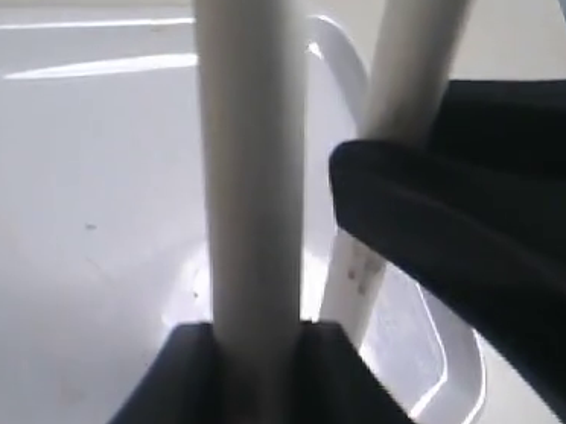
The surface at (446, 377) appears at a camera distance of 352 mm.
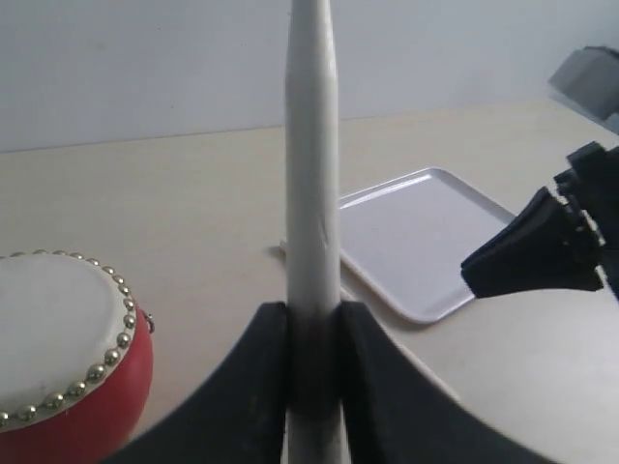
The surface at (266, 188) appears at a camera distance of 592 mm.
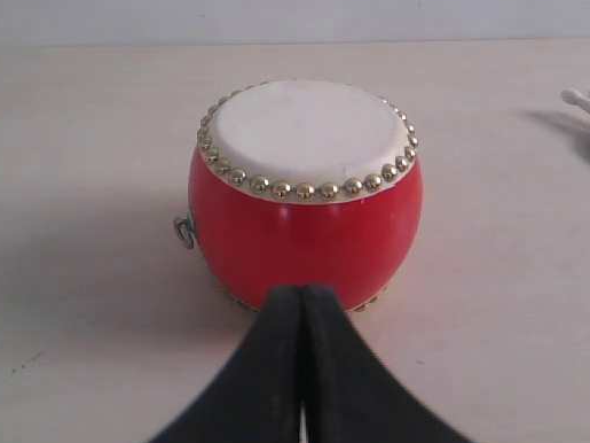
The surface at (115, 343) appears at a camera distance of 328 mm.
